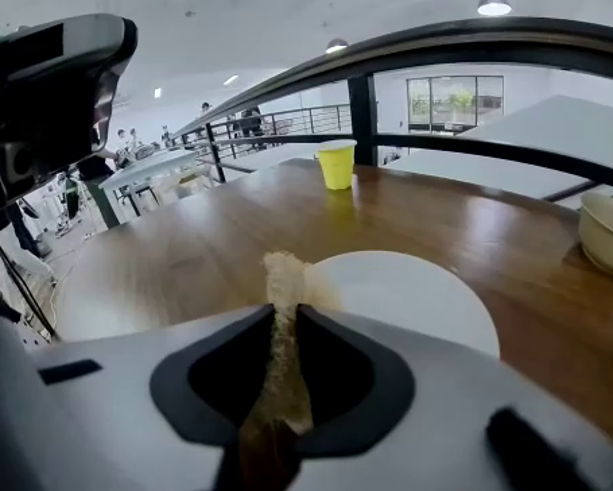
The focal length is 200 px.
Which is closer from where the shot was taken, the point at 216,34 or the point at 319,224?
the point at 319,224

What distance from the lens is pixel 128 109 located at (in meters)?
3.27

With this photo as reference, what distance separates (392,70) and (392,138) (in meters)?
0.16

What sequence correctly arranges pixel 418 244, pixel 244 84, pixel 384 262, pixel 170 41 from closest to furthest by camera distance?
pixel 384 262 → pixel 418 244 → pixel 170 41 → pixel 244 84

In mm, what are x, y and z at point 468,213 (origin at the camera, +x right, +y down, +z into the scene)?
(214, -33, 230)

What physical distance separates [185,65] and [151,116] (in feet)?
5.76

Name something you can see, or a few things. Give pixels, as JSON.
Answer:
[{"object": "tan sponge", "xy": [283, 273]}]

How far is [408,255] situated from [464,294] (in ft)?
0.19

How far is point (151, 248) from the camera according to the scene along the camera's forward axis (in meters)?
0.26

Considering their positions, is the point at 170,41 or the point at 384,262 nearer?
the point at 384,262

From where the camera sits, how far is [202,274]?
0.21 metres

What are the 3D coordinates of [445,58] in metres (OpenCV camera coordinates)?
(0.277, -0.334, 0.244)

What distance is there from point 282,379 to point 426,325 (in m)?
0.10

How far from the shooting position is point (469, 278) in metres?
0.16

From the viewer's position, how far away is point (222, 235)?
0.27 metres

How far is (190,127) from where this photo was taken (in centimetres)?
161.3

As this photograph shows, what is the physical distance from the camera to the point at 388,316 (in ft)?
0.47

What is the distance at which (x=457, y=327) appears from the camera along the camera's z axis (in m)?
0.12
